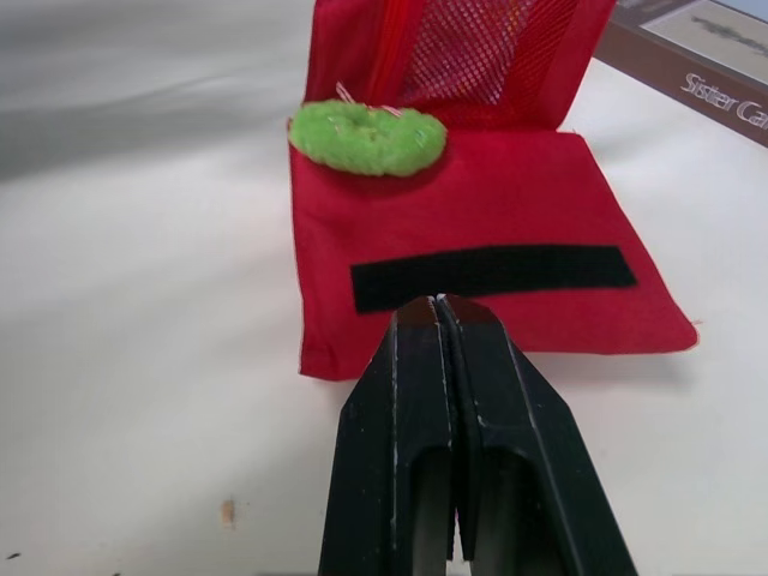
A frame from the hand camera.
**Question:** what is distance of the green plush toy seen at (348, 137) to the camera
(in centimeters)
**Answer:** Around 23.0 cm.

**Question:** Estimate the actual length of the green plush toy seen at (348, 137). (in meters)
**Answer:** Around 0.079 m.

